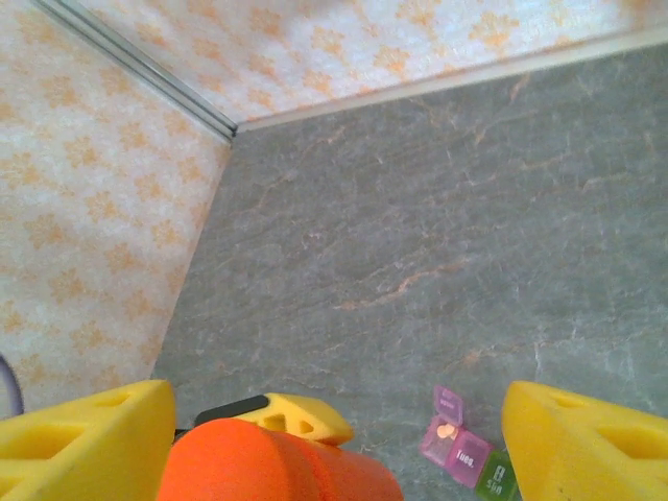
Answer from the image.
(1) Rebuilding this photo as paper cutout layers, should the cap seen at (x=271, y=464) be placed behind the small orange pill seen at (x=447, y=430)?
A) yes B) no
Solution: B
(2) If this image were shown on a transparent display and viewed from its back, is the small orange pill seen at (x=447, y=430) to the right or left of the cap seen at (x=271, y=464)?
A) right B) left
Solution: B
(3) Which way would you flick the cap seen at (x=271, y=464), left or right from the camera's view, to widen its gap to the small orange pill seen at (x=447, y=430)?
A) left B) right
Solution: A
